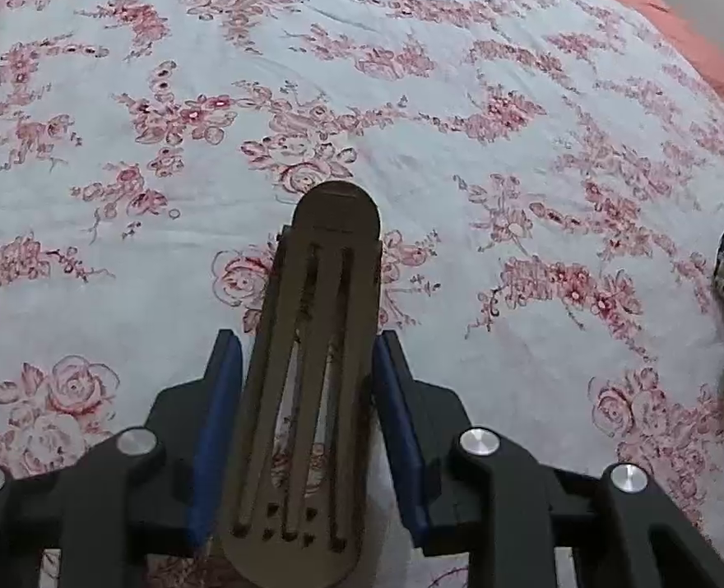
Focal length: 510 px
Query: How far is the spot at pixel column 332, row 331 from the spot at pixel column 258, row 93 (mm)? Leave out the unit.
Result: 118
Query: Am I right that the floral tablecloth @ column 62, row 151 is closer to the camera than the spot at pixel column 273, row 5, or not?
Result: yes
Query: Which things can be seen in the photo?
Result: A long brown slotted object, two dark gripper fingers with blue pads, and a white cloth with a red floral print.
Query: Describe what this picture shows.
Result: A gripper with blue-padded fingers is positioned around a long, brown, slotted object with rounded ends on a white fabric patterned with reddish flowers.
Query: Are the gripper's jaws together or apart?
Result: apart
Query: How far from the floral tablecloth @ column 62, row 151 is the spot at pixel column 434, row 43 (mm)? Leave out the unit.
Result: 187
